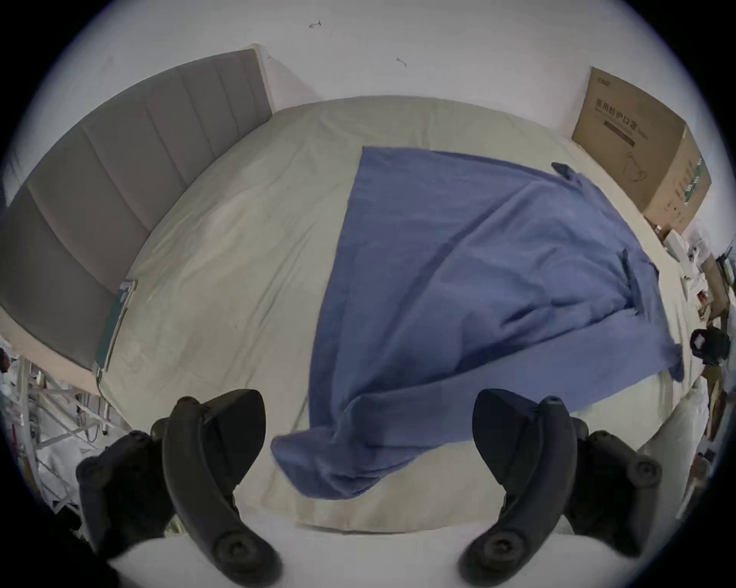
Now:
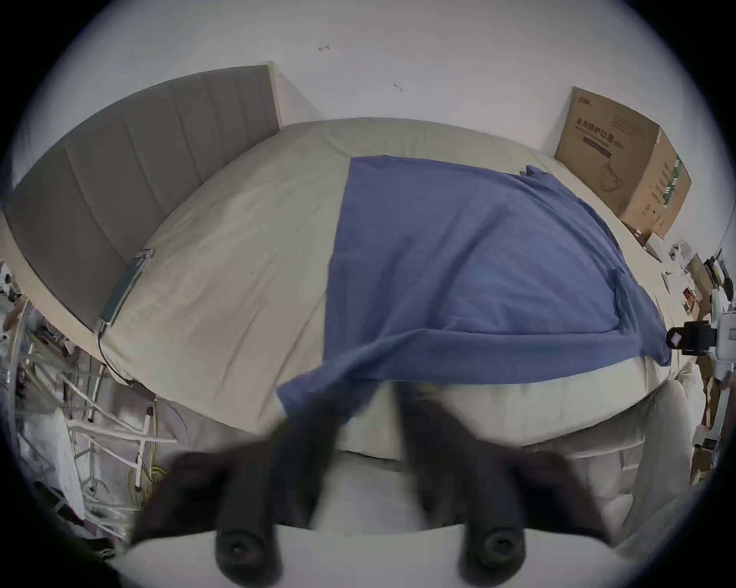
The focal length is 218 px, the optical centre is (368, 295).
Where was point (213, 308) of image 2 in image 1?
[200, 371]
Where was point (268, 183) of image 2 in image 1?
[255, 188]
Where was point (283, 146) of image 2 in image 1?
[275, 136]
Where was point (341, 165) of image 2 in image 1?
[341, 159]
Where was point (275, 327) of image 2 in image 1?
[271, 406]
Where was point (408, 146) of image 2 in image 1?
[419, 130]
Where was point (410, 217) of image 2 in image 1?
[432, 237]
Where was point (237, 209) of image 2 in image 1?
[220, 225]
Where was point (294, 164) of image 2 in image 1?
[285, 160]
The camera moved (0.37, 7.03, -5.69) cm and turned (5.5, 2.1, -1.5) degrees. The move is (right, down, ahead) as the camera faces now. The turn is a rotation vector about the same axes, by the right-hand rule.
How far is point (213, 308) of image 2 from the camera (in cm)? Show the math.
In image 1: (200, 371)
Lens distortion: too large to triangulate
Estimated depth ≈ 20.7 cm
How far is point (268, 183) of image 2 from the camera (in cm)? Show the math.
In image 1: (255, 188)
Lens distortion: too large to triangulate
Estimated depth ≈ 37.8 cm
